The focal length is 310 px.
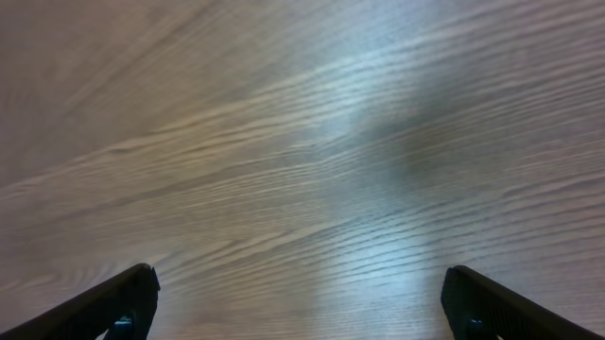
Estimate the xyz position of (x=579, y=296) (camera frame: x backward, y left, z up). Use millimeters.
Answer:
(-294, -270, -123)

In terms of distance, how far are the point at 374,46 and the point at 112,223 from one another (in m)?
0.424

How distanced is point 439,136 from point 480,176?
5.5 centimetres

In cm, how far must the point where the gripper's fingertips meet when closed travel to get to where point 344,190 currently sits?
24.3

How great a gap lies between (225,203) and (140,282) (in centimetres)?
29.8

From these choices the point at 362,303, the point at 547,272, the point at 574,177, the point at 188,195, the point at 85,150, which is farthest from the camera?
the point at 85,150

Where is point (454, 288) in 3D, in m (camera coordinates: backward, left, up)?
(-0.089, -0.045, -0.035)

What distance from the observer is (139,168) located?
40.3cm

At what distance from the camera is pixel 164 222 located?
41.6 cm

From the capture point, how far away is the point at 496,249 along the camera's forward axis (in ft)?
0.997

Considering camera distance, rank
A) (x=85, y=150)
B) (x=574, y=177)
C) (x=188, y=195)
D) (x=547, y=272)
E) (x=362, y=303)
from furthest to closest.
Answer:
1. (x=85, y=150)
2. (x=188, y=195)
3. (x=362, y=303)
4. (x=547, y=272)
5. (x=574, y=177)

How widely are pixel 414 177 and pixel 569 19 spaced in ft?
0.570

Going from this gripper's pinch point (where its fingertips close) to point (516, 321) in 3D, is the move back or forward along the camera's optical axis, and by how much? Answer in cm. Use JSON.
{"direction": "back", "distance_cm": 3.1}

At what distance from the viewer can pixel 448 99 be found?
0.920 ft

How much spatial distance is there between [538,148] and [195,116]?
13.76 inches

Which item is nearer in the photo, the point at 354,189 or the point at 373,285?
the point at 354,189

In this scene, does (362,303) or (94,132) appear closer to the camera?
(362,303)

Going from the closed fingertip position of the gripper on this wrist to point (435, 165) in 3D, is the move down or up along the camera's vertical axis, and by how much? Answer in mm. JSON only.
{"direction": "up", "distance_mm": 38}

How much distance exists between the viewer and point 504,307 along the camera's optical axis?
0.068 meters

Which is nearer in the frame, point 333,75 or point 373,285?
point 333,75

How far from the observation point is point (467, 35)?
0.863ft

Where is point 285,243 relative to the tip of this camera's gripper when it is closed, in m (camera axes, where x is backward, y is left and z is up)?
(-0.276, 0.016, -0.055)

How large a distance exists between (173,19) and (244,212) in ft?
0.761

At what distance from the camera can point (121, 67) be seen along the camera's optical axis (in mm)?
369

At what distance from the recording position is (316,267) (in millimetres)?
368

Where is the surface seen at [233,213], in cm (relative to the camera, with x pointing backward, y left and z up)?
(-38.0, 8.1, -5.6)

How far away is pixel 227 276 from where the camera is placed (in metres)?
0.410
